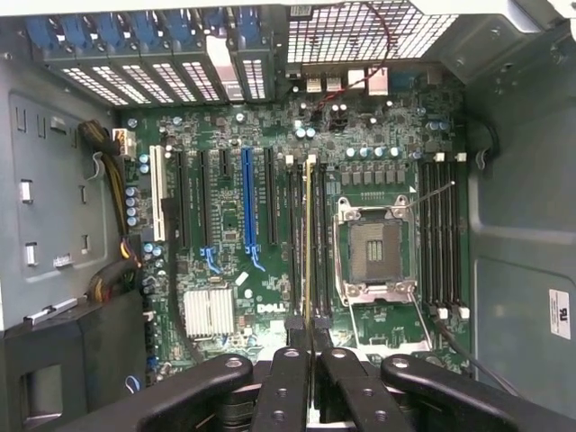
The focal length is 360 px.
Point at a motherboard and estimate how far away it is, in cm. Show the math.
Pixel: (322, 209)
Opposite edges: (138, 233), (466, 221)
Span in pixels = √((466 - 138)² + (233 - 221)²) = 328 px
Actual span ≈ 30.8 cm
Distance = focal length × actual span / span in pixels = 360 × 30.8 / 328 = 33.8 cm
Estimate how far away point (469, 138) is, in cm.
32.9
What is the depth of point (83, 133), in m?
0.260
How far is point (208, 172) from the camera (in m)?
0.330
